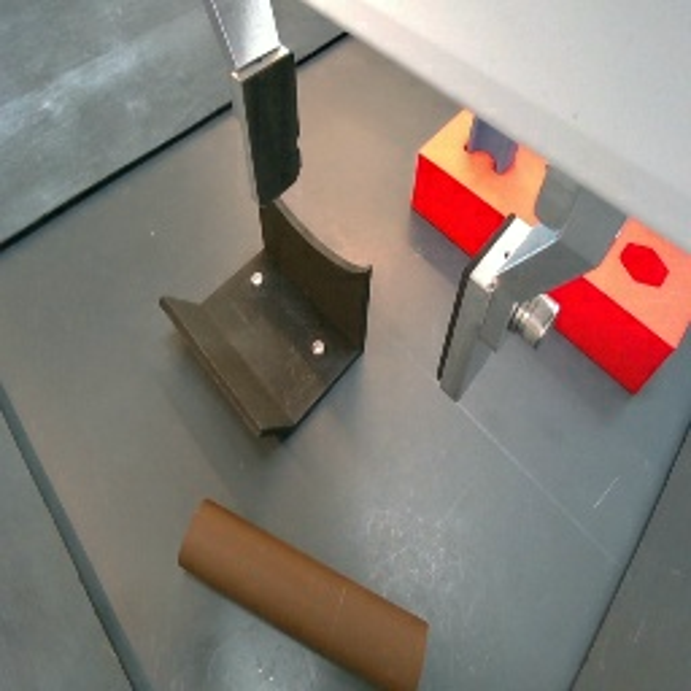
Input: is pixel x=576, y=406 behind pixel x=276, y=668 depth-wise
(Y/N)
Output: Y
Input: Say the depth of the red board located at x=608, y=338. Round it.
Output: 32 cm
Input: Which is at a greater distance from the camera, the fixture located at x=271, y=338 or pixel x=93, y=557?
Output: the fixture located at x=271, y=338
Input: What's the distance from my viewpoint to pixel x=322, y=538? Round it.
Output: 28 cm
